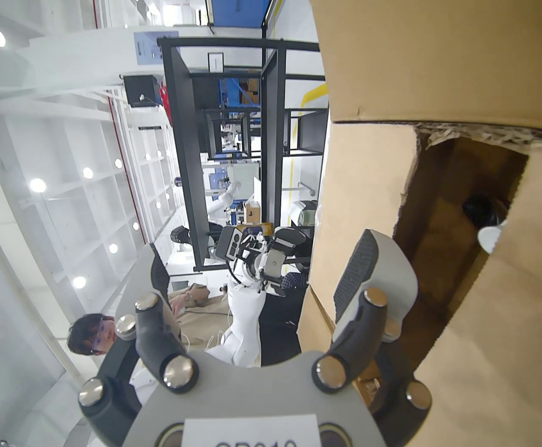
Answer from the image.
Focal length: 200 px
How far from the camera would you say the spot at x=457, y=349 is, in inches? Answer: In camera coordinates, the spot at x=457, y=349 has a depth of 4 inches.
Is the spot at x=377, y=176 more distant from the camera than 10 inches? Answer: no
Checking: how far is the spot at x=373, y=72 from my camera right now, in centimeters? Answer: From where the picture was taken, the spot at x=373, y=72 is about 12 centimeters away.
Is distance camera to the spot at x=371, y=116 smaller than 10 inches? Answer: yes
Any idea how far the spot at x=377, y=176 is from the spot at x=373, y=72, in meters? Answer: The vector from the spot at x=377, y=176 to the spot at x=373, y=72 has a length of 0.07 meters.
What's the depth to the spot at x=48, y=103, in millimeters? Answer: The z-distance from the camera to the spot at x=48, y=103 is 2860 millimeters.
